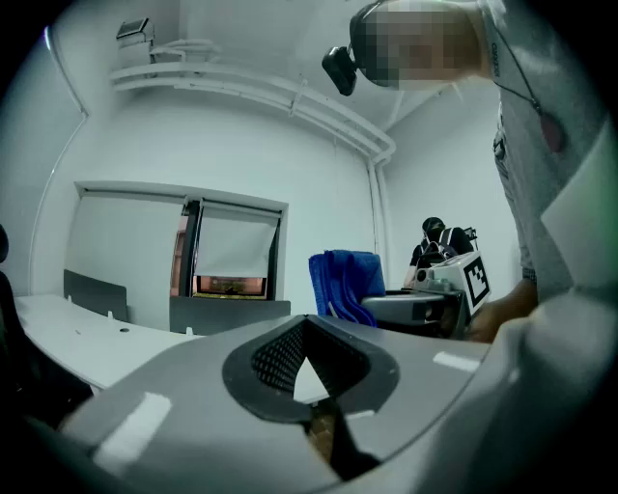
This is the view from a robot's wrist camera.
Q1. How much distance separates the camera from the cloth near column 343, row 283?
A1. ~128 mm

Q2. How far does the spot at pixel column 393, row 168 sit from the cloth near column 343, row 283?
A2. ~2180 mm

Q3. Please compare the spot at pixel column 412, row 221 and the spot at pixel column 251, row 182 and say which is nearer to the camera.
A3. the spot at pixel column 251, row 182

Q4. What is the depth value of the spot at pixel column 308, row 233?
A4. ~1222 mm

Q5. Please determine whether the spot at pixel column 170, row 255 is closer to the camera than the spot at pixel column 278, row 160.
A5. yes

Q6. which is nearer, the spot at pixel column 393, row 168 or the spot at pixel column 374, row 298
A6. the spot at pixel column 374, row 298

